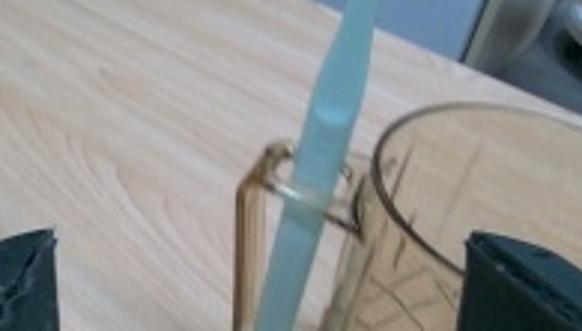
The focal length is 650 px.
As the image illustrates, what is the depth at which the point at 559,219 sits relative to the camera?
0.641 ft

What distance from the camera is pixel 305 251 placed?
18.2cm

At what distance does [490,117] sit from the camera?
0.609 feet

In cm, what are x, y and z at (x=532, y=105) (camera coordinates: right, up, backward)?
(14.0, 3.3, -40.9)

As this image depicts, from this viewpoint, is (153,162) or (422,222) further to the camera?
(153,162)

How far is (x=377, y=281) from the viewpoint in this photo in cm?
15.0

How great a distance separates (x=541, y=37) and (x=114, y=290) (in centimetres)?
202.4

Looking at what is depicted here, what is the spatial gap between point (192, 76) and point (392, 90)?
0.389 feet

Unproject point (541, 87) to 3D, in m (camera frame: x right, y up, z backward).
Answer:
(0.635, 0.192, -1.801)

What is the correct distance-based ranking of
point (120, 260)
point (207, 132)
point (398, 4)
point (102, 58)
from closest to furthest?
point (120, 260) < point (207, 132) < point (102, 58) < point (398, 4)

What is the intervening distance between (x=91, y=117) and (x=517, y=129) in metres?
0.209

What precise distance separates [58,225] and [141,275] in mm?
44

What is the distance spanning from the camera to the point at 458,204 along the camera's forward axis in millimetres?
204

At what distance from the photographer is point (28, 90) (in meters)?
0.328

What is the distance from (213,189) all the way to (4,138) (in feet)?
0.336

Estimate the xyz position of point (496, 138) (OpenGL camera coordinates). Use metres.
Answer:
(0.056, 0.007, -0.189)

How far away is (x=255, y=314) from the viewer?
196 millimetres

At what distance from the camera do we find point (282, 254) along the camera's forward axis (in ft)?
0.603

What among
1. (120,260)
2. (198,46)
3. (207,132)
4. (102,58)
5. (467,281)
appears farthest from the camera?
(198,46)

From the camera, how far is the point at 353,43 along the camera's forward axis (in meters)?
0.158

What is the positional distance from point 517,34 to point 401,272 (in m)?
1.735

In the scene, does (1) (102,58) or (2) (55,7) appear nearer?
(1) (102,58)

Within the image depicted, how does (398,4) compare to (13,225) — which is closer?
(13,225)
